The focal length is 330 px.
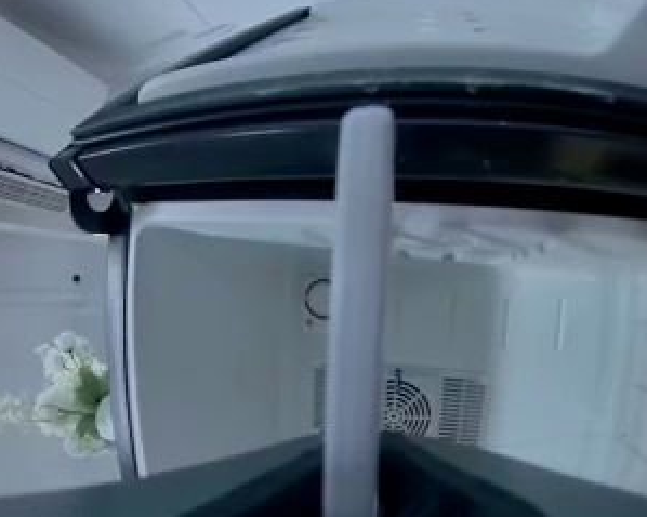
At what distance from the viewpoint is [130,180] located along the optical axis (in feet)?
0.522

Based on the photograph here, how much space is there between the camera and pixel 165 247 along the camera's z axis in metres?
0.213

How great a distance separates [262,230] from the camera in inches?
7.69

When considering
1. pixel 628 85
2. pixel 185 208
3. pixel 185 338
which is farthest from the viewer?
pixel 185 338

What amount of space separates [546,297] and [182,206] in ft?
1.131

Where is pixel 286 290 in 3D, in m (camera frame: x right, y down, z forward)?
(-0.042, 0.037, 0.372)

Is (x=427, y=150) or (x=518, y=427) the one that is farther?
(x=518, y=427)

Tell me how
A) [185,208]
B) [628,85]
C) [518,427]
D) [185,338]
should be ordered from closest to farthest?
[628,85], [185,208], [185,338], [518,427]

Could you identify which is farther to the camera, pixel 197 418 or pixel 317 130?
pixel 197 418

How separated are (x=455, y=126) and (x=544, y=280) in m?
0.286

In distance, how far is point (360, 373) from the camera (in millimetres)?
75

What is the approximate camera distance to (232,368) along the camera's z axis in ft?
0.927

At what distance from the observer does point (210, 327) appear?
0.844ft

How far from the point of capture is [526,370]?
298mm

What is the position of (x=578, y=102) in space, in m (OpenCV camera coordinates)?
(0.085, -0.055, 0.085)

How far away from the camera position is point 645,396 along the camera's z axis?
0.675 feet

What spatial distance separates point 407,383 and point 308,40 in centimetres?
36.4

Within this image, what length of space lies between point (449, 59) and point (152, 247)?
19.7cm

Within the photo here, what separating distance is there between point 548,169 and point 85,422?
608 mm

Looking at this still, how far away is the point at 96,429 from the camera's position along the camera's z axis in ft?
1.378

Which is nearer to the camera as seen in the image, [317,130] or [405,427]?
[317,130]

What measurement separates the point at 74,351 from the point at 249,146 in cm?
50.9

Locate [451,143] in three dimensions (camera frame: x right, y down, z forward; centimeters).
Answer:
(4.3, -4.0, 10.4)
